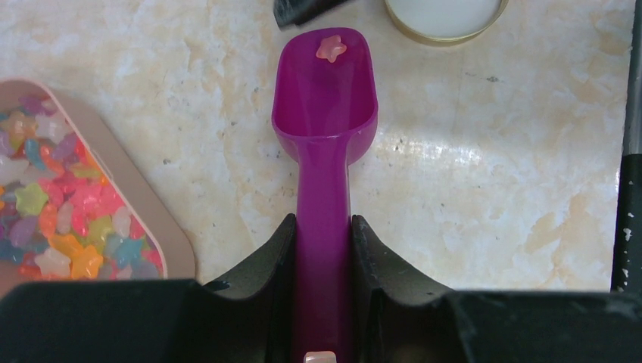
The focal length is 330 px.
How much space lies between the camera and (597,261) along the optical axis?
20.2cm

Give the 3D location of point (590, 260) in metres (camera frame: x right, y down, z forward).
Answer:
(0.166, 0.049, 0.202)

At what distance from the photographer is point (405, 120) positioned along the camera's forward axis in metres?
0.224

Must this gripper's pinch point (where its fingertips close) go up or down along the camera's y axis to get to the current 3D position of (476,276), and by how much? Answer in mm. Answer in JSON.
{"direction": "down", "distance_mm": 41}

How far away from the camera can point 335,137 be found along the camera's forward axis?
155 mm

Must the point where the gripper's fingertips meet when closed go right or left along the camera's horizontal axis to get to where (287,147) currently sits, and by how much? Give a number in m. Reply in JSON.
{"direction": "left", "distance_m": 0.020}

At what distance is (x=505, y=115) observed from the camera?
0.218m

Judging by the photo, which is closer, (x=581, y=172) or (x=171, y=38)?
(x=581, y=172)

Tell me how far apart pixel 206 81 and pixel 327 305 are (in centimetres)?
19.8

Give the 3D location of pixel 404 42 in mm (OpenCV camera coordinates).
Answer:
(56, -99, 231)

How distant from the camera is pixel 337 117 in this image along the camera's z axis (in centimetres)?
19.8

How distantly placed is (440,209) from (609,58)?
0.152 m

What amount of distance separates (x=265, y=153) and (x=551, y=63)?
0.205 meters

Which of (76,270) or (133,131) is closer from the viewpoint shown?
(76,270)

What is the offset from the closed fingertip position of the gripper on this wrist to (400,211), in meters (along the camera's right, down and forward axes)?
(0.049, 0.000, 0.068)

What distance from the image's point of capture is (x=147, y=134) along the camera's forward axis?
241mm

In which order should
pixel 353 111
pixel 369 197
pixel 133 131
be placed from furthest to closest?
pixel 133 131, pixel 369 197, pixel 353 111

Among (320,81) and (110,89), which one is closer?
(320,81)

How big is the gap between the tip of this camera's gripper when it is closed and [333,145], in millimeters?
36

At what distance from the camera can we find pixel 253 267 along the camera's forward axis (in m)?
0.089

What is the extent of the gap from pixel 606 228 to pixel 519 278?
0.063 m

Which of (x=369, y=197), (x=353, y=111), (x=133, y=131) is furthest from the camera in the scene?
(x=133, y=131)

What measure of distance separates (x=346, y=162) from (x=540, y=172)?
0.476ft

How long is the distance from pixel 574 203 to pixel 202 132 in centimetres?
25.5

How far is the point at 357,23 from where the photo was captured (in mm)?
236

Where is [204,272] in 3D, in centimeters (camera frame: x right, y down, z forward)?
(-8.4, 6.3, 22.4)

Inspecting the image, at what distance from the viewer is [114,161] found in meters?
0.209
